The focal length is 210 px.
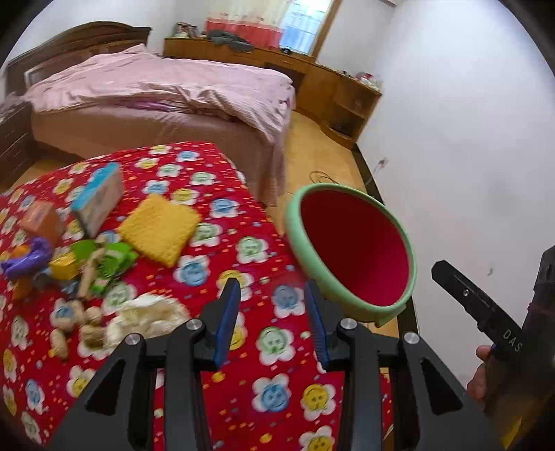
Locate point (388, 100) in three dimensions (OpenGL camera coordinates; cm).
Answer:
(111.6, 127.0, -160.8)

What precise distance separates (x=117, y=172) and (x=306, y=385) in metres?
0.323

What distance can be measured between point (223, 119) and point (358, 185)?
1.373m

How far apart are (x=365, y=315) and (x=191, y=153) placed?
14.84 inches

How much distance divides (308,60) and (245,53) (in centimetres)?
92.8

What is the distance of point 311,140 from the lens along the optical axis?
210.6 cm

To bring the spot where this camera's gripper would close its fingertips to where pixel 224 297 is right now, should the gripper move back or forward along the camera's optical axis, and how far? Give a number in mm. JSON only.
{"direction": "back", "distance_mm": 33}

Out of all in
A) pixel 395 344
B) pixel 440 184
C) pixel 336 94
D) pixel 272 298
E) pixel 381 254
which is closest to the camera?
pixel 395 344

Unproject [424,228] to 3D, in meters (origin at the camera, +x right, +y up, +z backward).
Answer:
(0.825, 0.007, -0.977)

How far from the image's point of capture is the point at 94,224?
0.599 feet

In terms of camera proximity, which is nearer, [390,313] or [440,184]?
[390,313]

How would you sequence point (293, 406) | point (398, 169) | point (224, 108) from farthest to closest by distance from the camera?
point (398, 169) > point (224, 108) > point (293, 406)

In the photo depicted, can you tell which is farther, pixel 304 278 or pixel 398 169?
pixel 398 169

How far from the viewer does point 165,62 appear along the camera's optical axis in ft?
4.438

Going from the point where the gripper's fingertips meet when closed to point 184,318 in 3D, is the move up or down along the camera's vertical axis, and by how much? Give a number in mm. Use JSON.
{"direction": "down", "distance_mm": 37}

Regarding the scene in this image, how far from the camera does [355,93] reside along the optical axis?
207.3 centimetres

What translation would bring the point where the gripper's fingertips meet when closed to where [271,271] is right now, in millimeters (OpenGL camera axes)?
(-4, -12, -106)

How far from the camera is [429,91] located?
3.257ft

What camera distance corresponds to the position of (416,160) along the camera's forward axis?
1.141 meters

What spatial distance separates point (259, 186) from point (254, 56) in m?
2.604

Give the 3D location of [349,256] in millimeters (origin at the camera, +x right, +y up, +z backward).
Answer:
(165, -61, -454)

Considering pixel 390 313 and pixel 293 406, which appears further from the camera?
pixel 390 313

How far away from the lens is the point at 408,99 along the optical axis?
1.281m

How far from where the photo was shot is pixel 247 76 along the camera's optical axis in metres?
1.277

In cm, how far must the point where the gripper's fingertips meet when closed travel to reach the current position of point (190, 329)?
6.7

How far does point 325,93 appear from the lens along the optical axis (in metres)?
2.370

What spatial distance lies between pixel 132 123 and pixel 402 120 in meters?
1.838
